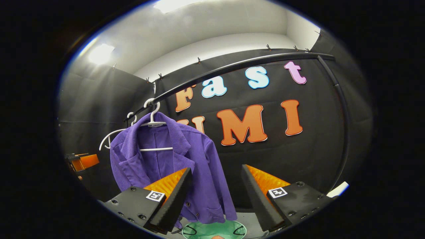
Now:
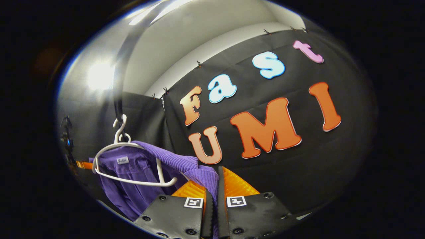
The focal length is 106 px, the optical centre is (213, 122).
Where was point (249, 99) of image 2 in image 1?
[234, 101]
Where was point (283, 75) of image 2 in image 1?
[266, 88]
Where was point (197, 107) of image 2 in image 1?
[189, 97]
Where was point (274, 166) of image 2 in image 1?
[244, 153]
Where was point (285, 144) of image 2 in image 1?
[254, 139]
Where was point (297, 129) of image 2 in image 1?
[265, 129]
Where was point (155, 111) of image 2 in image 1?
[147, 94]
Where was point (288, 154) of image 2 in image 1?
[256, 147]
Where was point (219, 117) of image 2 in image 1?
[208, 110]
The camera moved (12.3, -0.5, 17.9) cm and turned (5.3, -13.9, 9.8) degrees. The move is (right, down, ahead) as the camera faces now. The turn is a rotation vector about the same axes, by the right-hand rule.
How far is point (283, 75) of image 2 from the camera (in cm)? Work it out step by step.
Same point in image 1: (266, 88)
Lens distortion: too large to triangulate
Depth ≈ 51.1 cm
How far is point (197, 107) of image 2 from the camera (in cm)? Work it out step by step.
Same point in image 1: (189, 97)
Lens distortion: too large to triangulate
Depth ≈ 93.5 cm
